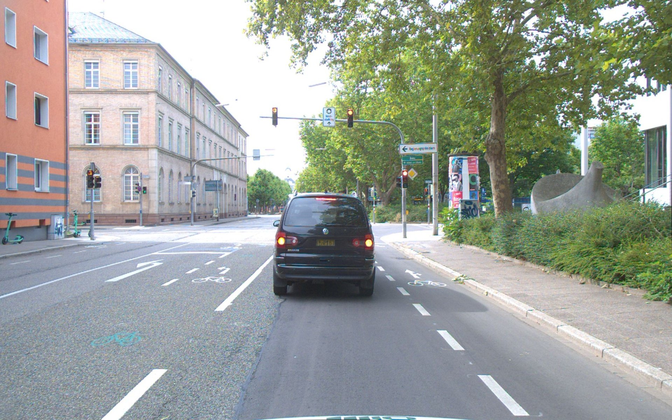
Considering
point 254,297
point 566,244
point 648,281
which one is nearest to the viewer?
point 648,281

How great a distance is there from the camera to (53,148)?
26.1 meters

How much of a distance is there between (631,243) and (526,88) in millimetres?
9435

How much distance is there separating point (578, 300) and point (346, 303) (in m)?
3.55

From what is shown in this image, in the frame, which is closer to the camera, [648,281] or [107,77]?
[648,281]

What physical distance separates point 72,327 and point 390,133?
4045 centimetres

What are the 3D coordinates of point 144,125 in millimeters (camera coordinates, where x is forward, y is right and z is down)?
(44417, -15492, -6093)

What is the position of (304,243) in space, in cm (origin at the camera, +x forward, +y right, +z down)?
(906, -60, 57)

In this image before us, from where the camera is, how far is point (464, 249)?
18.2 m

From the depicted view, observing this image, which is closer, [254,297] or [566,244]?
[254,297]

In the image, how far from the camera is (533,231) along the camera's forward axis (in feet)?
42.9

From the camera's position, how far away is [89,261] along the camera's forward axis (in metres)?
16.1

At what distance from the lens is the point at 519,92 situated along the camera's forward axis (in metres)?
18.1

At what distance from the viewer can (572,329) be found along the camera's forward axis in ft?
22.6

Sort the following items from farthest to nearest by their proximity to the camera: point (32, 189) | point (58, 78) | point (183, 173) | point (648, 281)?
point (183, 173)
point (58, 78)
point (32, 189)
point (648, 281)

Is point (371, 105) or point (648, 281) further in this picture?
point (371, 105)

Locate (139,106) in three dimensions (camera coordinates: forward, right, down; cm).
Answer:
(4441, -1587, -749)

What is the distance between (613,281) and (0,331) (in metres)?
9.25

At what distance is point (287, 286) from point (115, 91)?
39.9 meters

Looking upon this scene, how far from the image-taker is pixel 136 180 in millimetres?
44904

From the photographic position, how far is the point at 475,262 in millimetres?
14625

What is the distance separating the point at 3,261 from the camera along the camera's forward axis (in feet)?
55.5

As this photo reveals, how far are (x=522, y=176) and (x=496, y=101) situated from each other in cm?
3861
